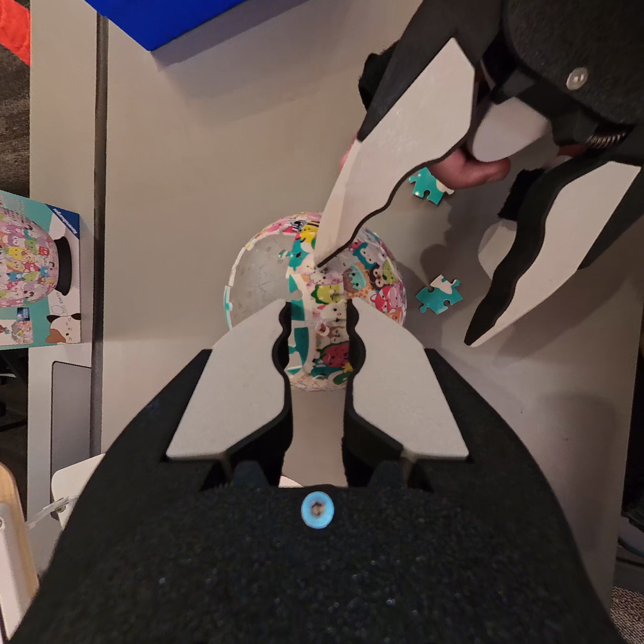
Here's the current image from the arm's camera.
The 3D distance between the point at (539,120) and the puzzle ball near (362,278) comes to 9.8 centimeters.
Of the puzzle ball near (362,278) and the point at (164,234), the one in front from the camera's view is the puzzle ball near (362,278).
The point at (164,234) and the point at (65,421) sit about 34.2 centimeters from each other.
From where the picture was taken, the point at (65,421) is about 42.1 centimeters away.
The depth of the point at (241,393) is 7.7 centimeters.
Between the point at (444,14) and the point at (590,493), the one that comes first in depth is the point at (444,14).
